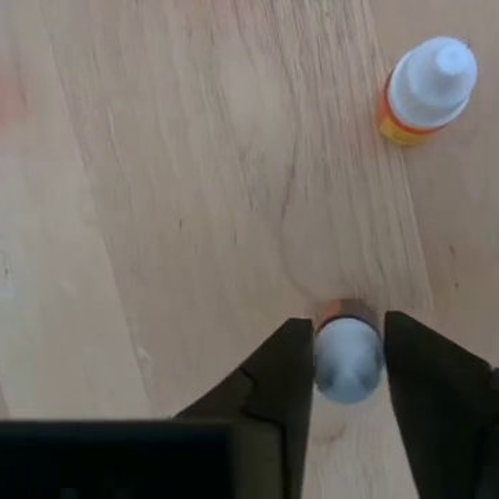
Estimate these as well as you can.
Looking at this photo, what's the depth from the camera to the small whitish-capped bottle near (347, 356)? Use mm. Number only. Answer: 99
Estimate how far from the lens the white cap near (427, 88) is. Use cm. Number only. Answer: 9.3
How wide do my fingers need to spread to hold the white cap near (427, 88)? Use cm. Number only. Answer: 1.8
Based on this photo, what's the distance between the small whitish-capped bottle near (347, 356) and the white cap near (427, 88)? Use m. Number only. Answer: 0.060
